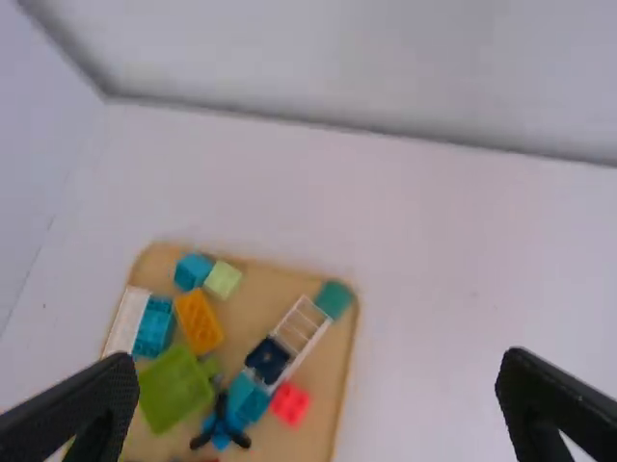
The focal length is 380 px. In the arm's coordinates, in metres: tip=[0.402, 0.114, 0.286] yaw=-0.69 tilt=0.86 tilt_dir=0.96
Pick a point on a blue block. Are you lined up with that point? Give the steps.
Blue block: pixel (194, 269)
Where the gripper would land if it went straight down: (349, 388)
Error right in the picture: about -0.162 m
Error up in the picture: about 0.123 m
Picture right, in the arm's axes = (cos(yaw), sin(yaw)) = (cos(-0.69), sin(-0.69)) = (0.771, -0.637)
Picture up, in the arm's axes = (-sin(yaw), cos(yaw)) = (0.637, 0.771)
Move = error right * picture right + error up * picture up = -0.162 * (0.771, -0.637) + 0.123 * (0.637, 0.771) = (-0.047, 0.198) m
Target = tip + move = (0.402, 0.114) + (-0.047, 0.198) = (0.355, 0.312) m
Length of the move = sqrt((-0.047)^2 + 0.198^2) = 0.204 m
Lined up (within 0.02 m)? 0.204 >= 0.02, so no
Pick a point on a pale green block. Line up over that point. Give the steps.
Pale green block: pixel (224, 278)
Where the gripper would land if it went straight down: (349, 388)
Error right in the picture: about -0.130 m
Error up in the picture: about 0.112 m
Picture right, in the arm's axes = (cos(yaw), sin(yaw)) = (cos(-0.69), sin(-0.69)) = (0.771, -0.637)
Picture up, in the arm's axes = (-sin(yaw), cos(yaw)) = (0.637, 0.771)
Move = error right * picture right + error up * picture up = -0.130 * (0.771, -0.637) + 0.112 * (0.637, 0.771) = (-0.029, 0.169) m
Target = tip + move = (0.402, 0.114) + (-0.029, 0.169) = (0.373, 0.283) m
Length of the move = sqrt((-0.029)^2 + 0.169^2) = 0.171 m
Lined up before the move (within 0.02 m)? 0.171 >= 0.02, so no
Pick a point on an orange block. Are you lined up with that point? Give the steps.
Orange block: pixel (198, 321)
Where the gripper would land if it went straight down: (349, 388)
Error right in the picture: about -0.155 m
Error up in the picture: about 0.067 m
Picture right, in the arm's axes = (cos(yaw), sin(yaw)) = (cos(-0.69), sin(-0.69)) = (0.771, -0.637)
Picture up, in the arm's axes = (-sin(yaw), cos(yaw)) = (0.637, 0.771)
Move = error right * picture right + error up * picture up = -0.155 * (0.771, -0.637) + 0.067 * (0.637, 0.771) = (-0.077, 0.150) m
Target = tip + move = (0.402, 0.114) + (-0.077, 0.150) = (0.325, 0.264) m
Length of the move = sqrt((-0.077)^2 + 0.150^2) = 0.169 m
Lined up (within 0.02 m)? 0.169 >= 0.02, so no
